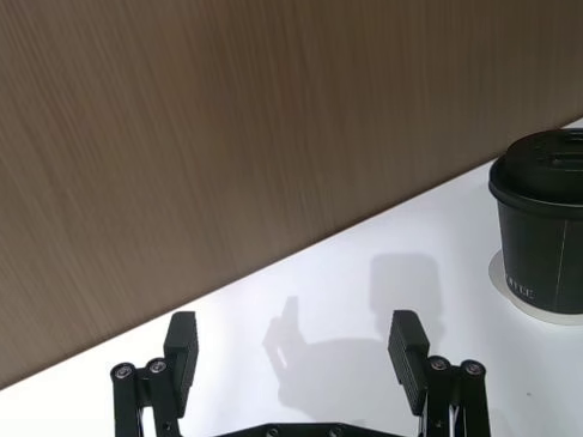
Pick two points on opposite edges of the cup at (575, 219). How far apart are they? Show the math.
True size ≈ 12.0 cm
Edge pixels: (575, 128), (575, 323)
Apparent size = 323 − 128 = 195 px
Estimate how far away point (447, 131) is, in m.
0.476
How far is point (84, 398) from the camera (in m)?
0.301
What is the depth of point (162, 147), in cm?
35.1
